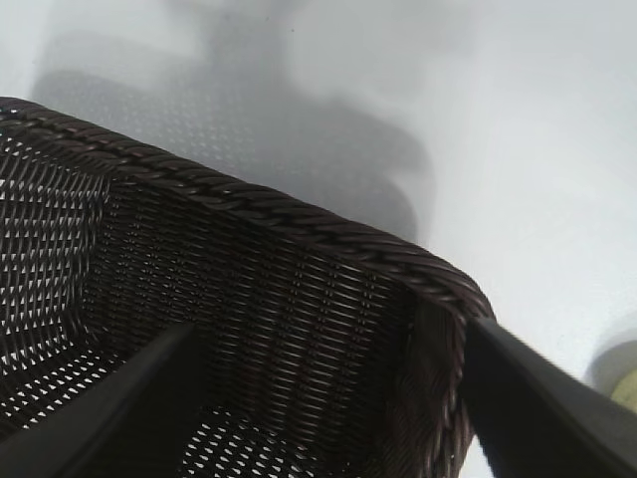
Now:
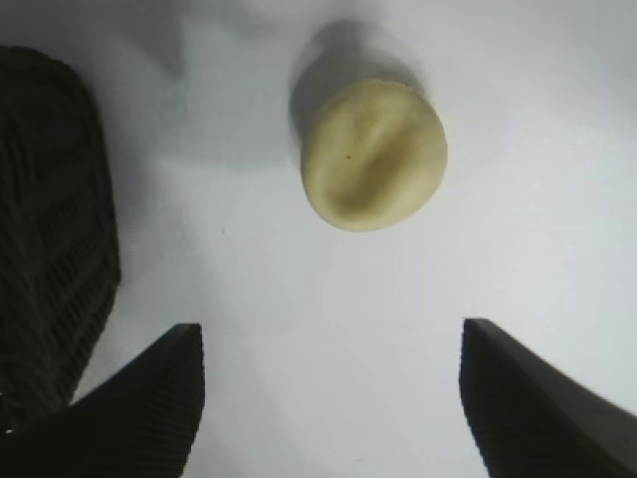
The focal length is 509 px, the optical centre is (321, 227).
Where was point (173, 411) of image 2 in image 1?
on the gripper
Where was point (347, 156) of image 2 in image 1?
out of view
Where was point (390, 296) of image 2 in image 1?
out of view
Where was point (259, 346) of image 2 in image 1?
out of view
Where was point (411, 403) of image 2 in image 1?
out of view
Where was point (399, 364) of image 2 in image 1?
out of view
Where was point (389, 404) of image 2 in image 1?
out of view
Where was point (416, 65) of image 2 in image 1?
out of view
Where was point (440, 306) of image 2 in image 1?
out of view
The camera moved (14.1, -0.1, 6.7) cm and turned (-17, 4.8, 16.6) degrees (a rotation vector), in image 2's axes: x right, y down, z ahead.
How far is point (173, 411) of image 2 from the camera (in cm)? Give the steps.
Same point in image 1: it moves with the camera, so can't triangulate
Depth ≈ 10.1 cm
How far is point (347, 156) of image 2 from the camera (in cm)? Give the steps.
Same point in image 1: out of view, so can't triangulate
Depth ≈ 19.1 cm
